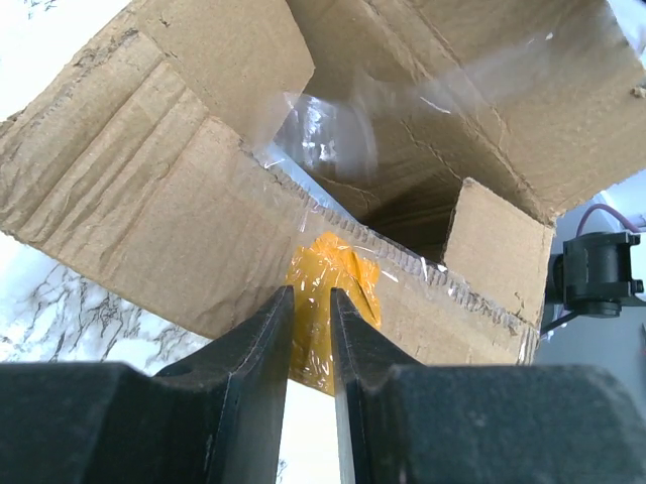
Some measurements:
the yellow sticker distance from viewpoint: 0.16 m
